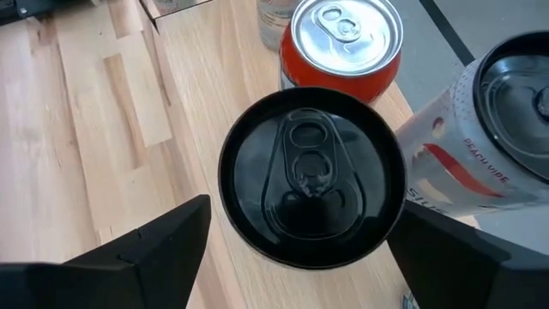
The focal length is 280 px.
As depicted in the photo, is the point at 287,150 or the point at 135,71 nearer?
the point at 287,150

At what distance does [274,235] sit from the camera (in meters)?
0.088

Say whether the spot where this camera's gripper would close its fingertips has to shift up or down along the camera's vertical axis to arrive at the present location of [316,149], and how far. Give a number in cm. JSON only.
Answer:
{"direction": "up", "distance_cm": 2.1}

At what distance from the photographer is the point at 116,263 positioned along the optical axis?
57 millimetres

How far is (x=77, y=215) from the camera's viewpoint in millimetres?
380

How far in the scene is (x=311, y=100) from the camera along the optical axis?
9.7 centimetres

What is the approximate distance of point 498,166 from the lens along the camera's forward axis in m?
0.087

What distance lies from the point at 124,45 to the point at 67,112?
14.2 centimetres

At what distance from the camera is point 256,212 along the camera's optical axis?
0.297 feet

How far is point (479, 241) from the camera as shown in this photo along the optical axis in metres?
0.067

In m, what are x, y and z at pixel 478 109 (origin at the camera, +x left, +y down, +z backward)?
(-0.066, -0.015, -0.088)

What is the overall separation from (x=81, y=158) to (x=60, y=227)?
98 millimetres

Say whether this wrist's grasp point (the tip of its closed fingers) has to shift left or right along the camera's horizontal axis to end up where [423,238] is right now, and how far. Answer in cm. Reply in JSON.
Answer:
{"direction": "right", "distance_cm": 3.4}

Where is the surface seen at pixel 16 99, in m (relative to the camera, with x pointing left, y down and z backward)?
(0.402, -0.090, -0.434)

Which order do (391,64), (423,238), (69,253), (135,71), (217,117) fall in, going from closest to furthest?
1. (423,238)
2. (391,64)
3. (217,117)
4. (69,253)
5. (135,71)

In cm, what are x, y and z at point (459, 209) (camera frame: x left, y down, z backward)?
(-8.3, 2.4, -12.3)

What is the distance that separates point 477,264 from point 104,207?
42.6 centimetres

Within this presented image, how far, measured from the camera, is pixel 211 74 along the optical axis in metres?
0.272

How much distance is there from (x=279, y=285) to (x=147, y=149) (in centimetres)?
26.2

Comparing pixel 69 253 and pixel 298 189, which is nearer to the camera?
pixel 298 189

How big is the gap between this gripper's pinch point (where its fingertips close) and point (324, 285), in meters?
0.136

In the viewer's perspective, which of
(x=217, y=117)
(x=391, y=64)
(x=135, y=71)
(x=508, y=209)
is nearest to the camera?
(x=508, y=209)

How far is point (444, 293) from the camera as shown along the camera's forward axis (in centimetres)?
7.4

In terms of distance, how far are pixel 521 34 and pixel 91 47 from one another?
54.9 cm

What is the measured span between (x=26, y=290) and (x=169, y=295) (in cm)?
4.2

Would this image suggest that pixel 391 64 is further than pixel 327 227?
Yes

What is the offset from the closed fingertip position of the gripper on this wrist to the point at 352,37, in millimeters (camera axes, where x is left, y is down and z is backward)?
(-29, -77, -28)
